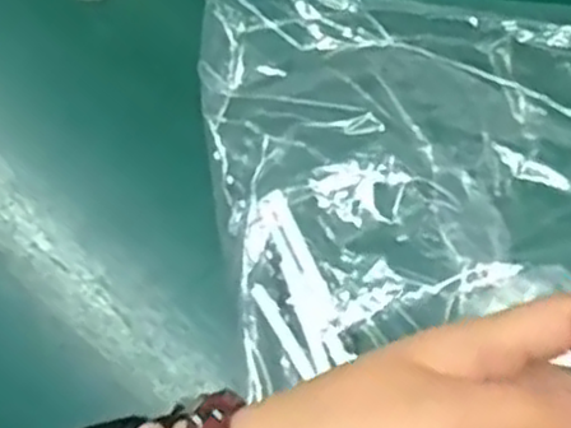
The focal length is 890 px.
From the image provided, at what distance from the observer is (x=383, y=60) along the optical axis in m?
0.390

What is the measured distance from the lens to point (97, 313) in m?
0.355

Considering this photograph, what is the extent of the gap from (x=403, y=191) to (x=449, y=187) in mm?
20

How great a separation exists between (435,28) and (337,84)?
0.183 feet

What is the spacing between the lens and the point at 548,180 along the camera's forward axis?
35.6cm

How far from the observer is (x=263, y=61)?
1.284 feet

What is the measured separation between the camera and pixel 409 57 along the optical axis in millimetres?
393

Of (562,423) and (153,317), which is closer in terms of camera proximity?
(562,423)

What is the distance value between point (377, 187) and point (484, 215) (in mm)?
44

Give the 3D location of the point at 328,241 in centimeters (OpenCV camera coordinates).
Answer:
(1.7, 1.1, 34.8)

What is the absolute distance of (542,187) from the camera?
354 millimetres

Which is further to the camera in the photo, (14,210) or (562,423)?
(14,210)

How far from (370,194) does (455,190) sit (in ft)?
0.116

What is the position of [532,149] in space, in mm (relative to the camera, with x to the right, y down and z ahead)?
(102, -27, 364)

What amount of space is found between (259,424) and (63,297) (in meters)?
0.152

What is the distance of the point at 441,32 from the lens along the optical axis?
401mm

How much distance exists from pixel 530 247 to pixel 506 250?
1.0 centimetres

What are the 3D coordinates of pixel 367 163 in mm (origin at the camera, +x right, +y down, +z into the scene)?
(32, -19, 343)

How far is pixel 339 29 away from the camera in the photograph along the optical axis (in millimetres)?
397

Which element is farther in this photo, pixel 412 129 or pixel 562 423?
pixel 412 129

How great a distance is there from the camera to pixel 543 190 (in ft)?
1.161
